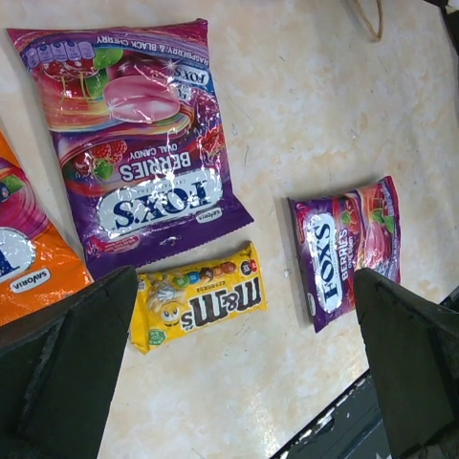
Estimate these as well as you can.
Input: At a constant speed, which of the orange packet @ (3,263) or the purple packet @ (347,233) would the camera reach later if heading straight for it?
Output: the purple packet
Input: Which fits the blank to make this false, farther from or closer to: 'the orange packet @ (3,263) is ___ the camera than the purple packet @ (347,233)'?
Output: farther from
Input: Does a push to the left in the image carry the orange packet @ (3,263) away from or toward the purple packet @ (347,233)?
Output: away from
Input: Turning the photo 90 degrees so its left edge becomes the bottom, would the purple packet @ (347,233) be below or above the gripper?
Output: above
